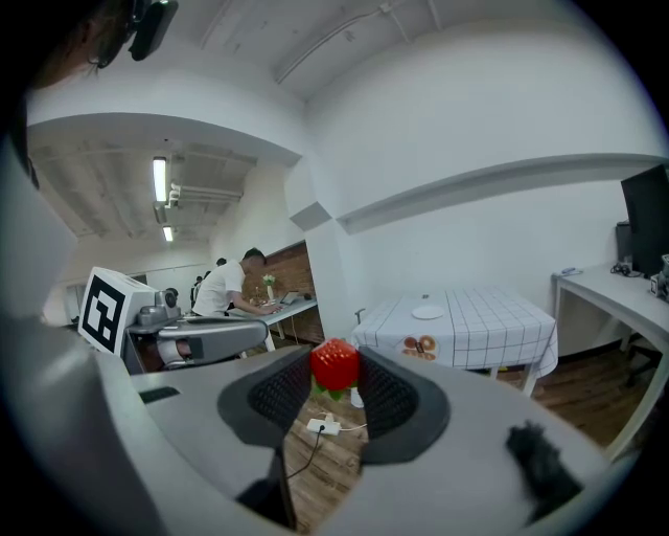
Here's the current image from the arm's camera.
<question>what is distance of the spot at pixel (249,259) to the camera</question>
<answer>4 ft.</answer>
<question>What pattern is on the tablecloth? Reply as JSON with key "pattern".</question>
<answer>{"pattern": "grid"}</answer>
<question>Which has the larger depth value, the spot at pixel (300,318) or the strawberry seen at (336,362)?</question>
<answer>The spot at pixel (300,318).</answer>
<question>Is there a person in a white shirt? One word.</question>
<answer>Yes</answer>
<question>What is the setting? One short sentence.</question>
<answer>It is an indoor room with white walls and a wood-look floor.</answer>
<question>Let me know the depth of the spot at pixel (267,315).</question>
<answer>4 ft.</answer>
